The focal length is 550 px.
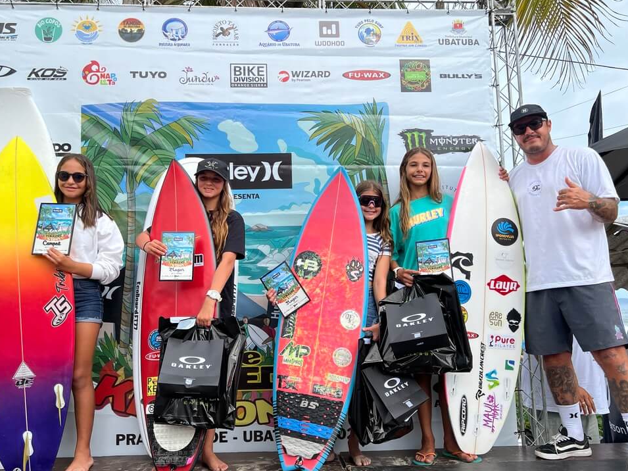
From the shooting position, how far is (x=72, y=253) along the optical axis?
2883 mm

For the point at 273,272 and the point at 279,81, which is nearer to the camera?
the point at 273,272

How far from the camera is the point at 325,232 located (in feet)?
10.7

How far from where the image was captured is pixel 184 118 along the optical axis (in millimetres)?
3515

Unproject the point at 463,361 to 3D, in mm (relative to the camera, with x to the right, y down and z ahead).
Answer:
(783, 662, 2932)

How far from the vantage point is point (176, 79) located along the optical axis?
3537mm

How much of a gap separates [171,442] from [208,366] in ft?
1.58

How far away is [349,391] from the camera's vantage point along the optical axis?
297cm

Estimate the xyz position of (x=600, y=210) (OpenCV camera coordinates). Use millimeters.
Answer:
(1417, -126, 2798)

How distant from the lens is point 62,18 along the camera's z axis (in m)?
3.47

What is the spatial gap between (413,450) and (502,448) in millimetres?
535

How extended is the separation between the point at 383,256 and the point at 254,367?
106cm

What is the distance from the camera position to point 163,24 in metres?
3.56

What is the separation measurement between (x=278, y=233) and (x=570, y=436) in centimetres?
202

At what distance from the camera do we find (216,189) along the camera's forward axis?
116 inches

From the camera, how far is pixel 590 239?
2.90 m

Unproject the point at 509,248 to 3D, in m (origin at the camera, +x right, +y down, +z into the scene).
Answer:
(1.18, 0.08, 3.38)

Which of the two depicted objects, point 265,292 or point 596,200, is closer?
point 596,200

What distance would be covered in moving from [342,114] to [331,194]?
652mm

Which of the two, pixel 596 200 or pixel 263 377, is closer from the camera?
pixel 596 200

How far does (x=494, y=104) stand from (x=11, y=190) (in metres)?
3.16
